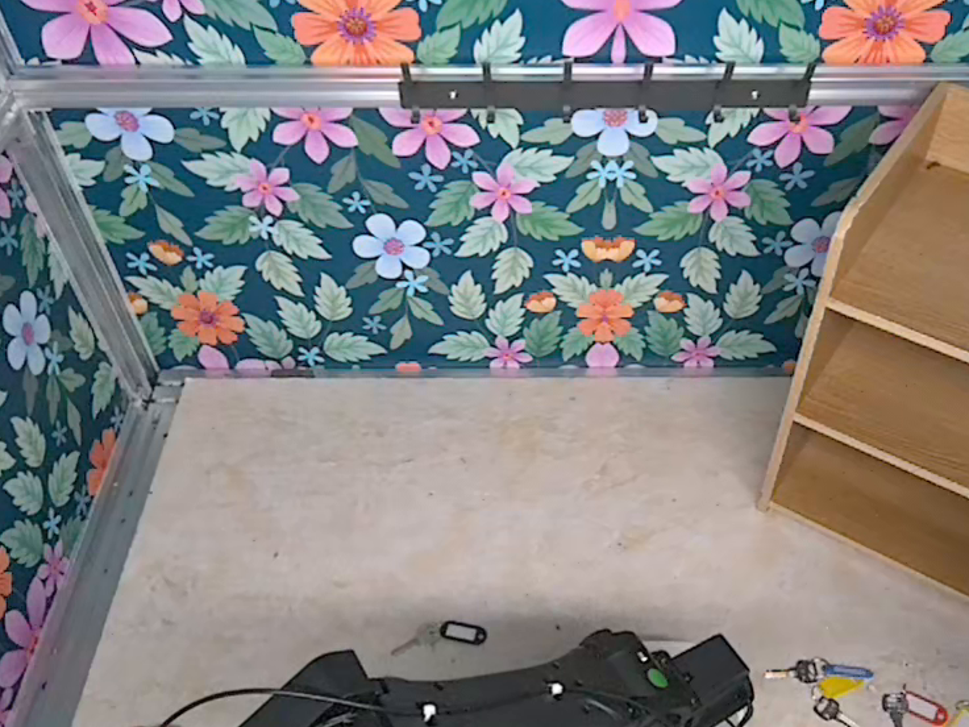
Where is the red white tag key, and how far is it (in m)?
(901, 703), 0.944 m
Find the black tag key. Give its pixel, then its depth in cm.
(460, 632), 99.4 cm
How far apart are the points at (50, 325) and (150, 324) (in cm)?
15.2
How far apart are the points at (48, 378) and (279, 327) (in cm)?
27.0
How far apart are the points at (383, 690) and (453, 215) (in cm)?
70.5
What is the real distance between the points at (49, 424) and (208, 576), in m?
0.26
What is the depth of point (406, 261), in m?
1.14
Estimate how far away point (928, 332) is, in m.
0.82
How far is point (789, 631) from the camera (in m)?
1.02
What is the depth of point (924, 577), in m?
1.02
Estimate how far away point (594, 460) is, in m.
1.14
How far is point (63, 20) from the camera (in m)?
0.91
